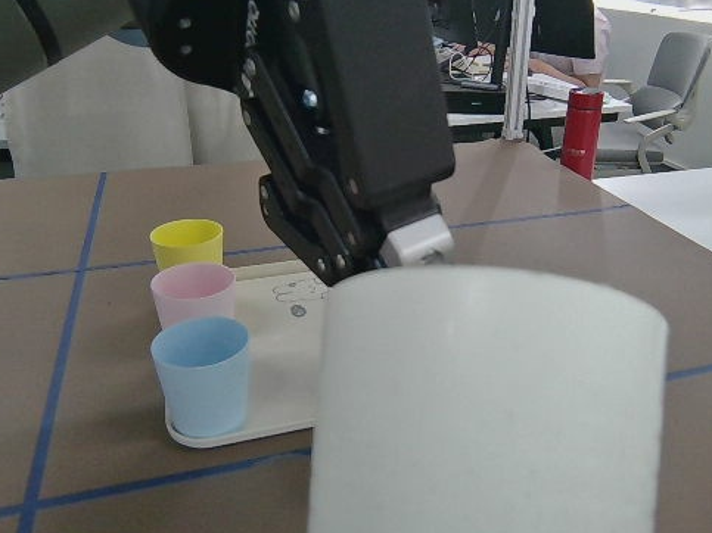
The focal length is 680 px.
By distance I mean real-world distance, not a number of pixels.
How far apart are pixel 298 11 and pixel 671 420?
522 millimetres

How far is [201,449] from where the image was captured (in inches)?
22.38

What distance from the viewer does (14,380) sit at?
0.663 meters

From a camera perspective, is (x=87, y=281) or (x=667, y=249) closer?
(x=87, y=281)

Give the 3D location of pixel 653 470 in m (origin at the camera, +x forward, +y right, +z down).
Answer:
(0.146, 0.065, 0.045)

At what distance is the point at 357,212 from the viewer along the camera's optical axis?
23.8 cm

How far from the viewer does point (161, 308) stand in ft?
2.080

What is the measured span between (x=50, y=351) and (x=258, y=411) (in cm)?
24.4

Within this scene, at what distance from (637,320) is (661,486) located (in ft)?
1.453

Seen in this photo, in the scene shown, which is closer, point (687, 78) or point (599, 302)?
point (599, 302)

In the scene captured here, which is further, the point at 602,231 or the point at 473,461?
the point at 602,231

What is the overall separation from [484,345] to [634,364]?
34mm

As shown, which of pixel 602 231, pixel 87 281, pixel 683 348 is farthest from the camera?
pixel 602 231

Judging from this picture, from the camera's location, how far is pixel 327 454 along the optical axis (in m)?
0.152

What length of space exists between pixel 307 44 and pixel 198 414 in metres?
0.402

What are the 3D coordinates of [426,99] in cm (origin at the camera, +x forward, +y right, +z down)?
(21.5, 2.3, -5.4)

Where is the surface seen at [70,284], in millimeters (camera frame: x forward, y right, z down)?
(833, -337, 21)

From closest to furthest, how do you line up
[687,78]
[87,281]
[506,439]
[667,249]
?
[506,439], [87,281], [667,249], [687,78]

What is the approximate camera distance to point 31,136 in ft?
5.605

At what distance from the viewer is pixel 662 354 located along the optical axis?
0.148m

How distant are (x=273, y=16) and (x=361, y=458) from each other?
0.152 meters

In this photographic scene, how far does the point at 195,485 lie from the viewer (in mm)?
533

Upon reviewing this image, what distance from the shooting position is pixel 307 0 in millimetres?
200
